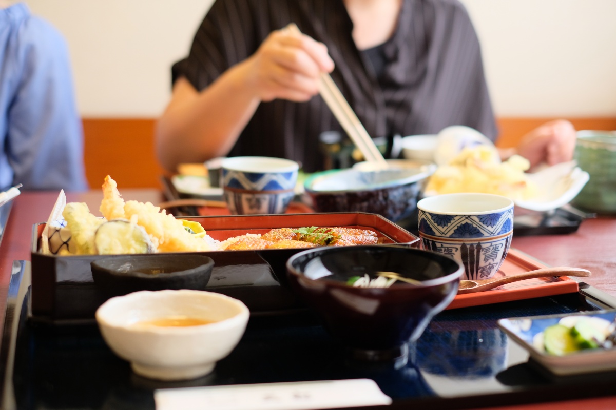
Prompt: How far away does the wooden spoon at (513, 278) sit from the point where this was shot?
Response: 72.9 cm

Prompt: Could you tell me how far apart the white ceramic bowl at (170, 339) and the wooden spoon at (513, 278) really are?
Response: 30.1 cm

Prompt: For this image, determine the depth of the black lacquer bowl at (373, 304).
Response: 59.2 cm

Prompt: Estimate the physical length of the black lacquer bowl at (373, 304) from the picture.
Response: 11.0 cm

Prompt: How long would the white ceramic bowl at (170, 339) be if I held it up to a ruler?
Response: 9.3 cm

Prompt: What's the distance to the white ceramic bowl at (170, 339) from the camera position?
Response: 56.9 cm

